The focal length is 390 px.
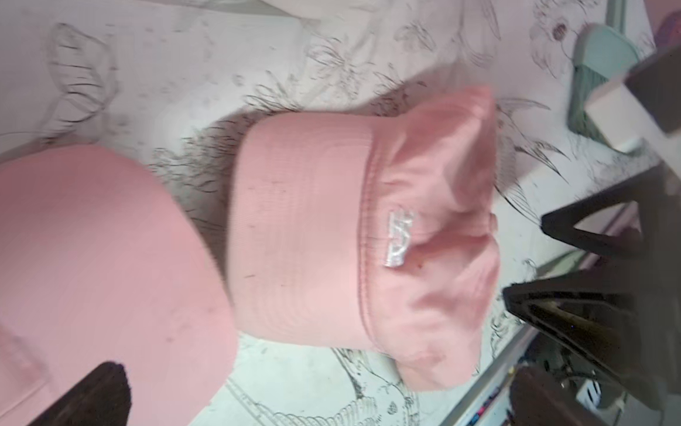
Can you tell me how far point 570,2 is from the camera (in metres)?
0.387

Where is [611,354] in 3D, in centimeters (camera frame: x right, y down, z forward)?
(14.2, 6.8, 22.7)

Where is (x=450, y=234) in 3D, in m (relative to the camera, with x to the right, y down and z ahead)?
(0.073, 0.011, 0.272)

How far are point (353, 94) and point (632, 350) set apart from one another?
205 mm

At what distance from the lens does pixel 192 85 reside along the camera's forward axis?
21.8 centimetres

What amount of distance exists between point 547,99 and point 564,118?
0.101 feet

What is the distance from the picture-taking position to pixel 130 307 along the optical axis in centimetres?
17.2

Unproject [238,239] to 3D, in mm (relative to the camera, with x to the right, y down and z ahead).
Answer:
(-53, 12, 202)

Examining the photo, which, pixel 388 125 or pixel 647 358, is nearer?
pixel 647 358

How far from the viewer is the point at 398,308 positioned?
0.239 metres

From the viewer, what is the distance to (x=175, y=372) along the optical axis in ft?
0.620

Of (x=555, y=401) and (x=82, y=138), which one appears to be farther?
(x=82, y=138)

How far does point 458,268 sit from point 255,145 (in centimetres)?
15.2

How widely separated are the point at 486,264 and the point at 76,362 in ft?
0.807

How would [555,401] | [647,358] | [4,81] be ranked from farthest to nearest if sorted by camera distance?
[647,358] > [4,81] > [555,401]

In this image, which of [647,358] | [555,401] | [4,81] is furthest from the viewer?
[647,358]

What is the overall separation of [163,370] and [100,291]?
0.045 metres

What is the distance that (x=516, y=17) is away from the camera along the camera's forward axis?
35.0 centimetres

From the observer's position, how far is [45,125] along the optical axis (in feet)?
0.611

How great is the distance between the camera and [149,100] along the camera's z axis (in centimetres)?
20.8

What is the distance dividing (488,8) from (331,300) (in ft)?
0.890

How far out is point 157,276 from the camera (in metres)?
0.177

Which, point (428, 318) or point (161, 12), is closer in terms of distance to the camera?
point (161, 12)
